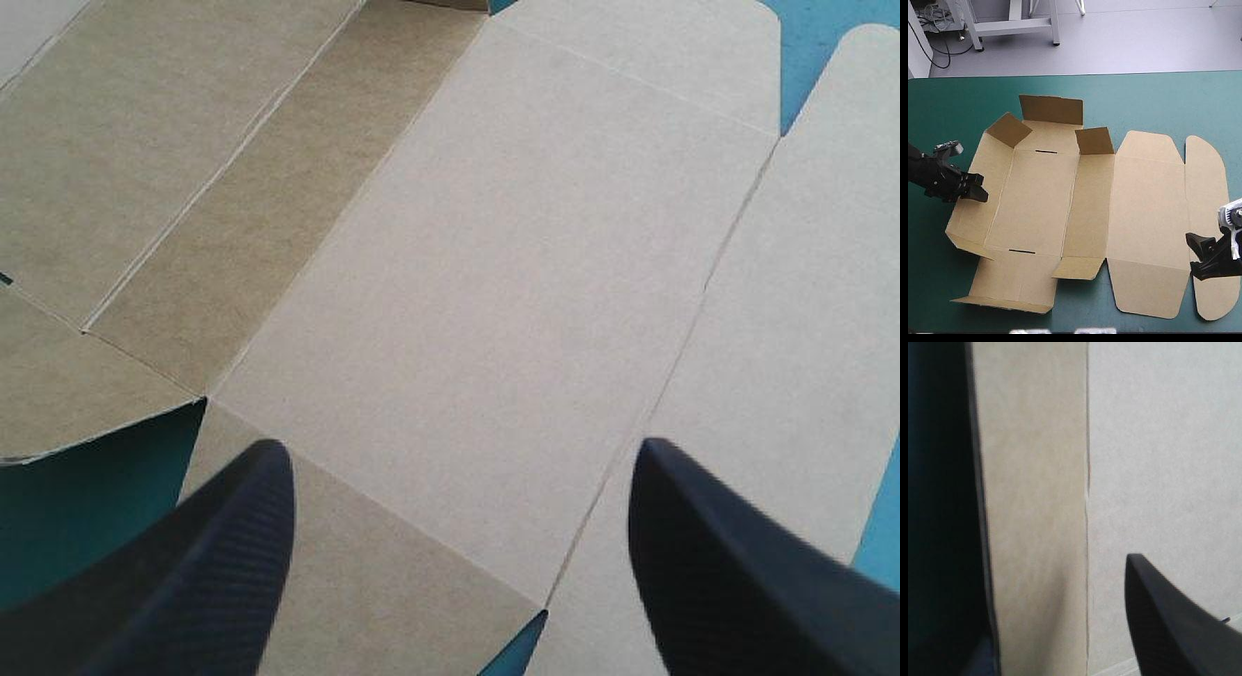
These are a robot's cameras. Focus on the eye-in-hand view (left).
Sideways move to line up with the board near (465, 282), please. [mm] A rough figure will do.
6 mm right.
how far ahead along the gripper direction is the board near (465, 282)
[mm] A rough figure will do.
It's 242 mm.
